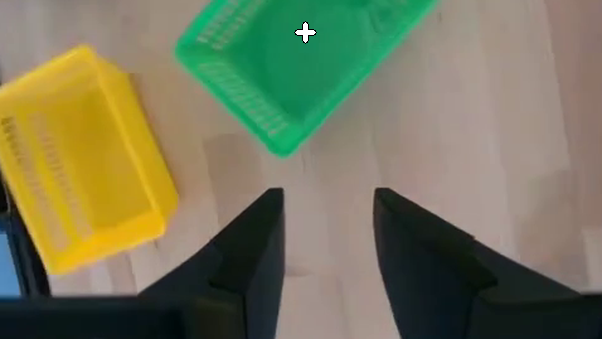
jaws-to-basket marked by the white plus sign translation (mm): left: 7, up: 19 and forward: 242
